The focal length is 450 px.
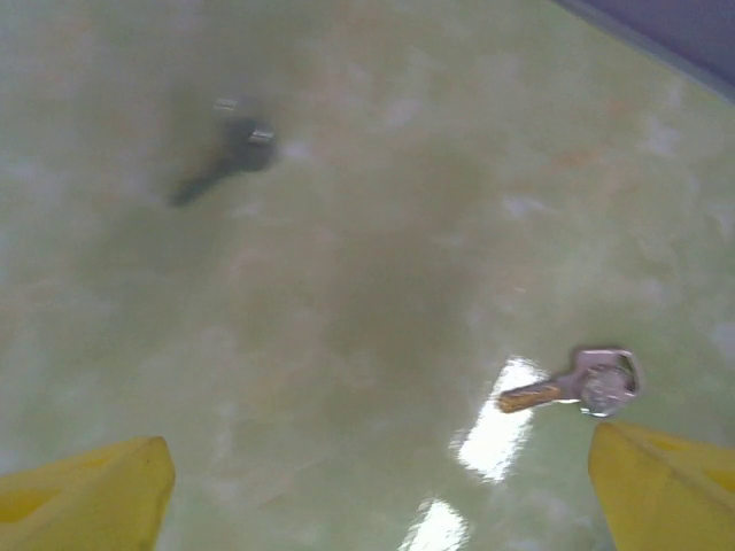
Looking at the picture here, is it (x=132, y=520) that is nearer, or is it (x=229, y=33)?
(x=132, y=520)

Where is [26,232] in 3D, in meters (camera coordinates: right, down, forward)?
(-0.128, -0.016, 0.164)

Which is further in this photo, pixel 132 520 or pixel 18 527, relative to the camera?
pixel 132 520

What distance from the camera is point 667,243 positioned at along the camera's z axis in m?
0.17

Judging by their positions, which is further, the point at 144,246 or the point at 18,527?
the point at 144,246

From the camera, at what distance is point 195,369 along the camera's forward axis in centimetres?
16.3

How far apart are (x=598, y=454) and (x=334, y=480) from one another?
101 mm

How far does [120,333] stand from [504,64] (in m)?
0.18

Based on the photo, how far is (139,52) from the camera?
0.17 metres

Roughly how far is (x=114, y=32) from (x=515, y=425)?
21.1cm

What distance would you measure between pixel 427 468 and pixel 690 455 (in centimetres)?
10.3

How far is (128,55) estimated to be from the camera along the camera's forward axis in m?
0.17

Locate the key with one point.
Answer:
(567, 388)

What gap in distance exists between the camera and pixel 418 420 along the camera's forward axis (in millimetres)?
164

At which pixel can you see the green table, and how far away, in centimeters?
(345,286), 16.5 centimeters

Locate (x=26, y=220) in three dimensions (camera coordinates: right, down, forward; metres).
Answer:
(-0.128, -0.021, 0.164)

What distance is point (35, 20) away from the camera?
0.549ft

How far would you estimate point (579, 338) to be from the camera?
16.6cm

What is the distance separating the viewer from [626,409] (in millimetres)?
166
